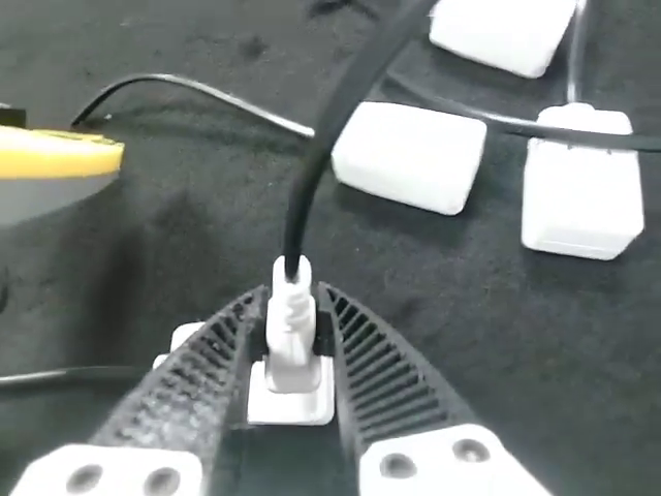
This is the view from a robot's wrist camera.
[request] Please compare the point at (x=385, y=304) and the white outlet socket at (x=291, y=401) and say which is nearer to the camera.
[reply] the white outlet socket at (x=291, y=401)
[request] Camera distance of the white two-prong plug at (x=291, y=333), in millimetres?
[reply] ~116 mm
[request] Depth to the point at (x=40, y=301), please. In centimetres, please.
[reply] ~18.1 cm
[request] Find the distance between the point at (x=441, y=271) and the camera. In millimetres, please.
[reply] ~160 mm
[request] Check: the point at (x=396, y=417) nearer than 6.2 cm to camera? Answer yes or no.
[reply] no
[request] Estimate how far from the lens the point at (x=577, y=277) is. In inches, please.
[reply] ~6.0 in
